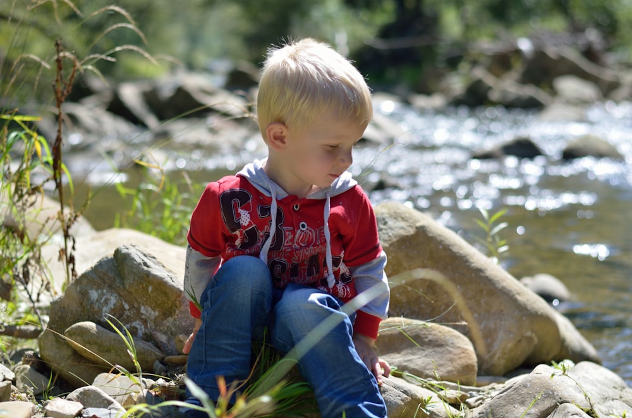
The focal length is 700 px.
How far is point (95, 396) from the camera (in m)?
2.037
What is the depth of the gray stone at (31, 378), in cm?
236.7
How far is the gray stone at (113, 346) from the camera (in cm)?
238.5
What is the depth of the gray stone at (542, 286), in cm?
475.0
